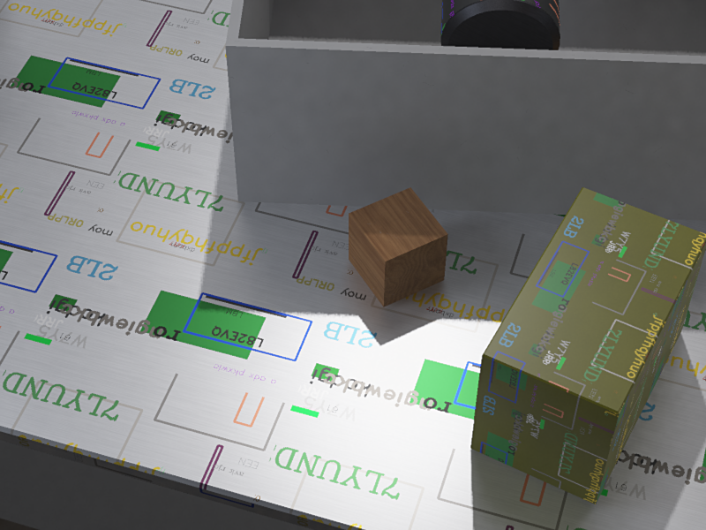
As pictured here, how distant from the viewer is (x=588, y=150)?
2.642 ft

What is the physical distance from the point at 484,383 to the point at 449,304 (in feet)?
0.368

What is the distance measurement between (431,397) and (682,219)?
19.4 cm

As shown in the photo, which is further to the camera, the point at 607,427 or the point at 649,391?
the point at 649,391

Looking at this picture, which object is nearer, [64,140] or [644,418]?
[644,418]

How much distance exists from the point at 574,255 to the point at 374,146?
0.146m

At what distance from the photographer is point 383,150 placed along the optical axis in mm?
813

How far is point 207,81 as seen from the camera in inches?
36.05

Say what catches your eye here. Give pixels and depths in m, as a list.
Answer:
- block [397,246]: 0.779 m

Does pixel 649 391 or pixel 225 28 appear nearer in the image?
pixel 649 391

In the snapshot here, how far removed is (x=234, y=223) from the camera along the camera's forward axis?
0.841m

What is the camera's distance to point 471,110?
786 mm

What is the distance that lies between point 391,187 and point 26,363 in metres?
0.225

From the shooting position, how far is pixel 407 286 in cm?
80.0

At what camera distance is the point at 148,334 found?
790 millimetres

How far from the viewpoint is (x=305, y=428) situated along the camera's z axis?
75.2 centimetres

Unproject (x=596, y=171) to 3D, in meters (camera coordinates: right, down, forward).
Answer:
(0.136, -0.052, 0.818)

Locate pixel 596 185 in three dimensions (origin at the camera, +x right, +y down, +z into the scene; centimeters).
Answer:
(13.7, -4.5, 82.7)
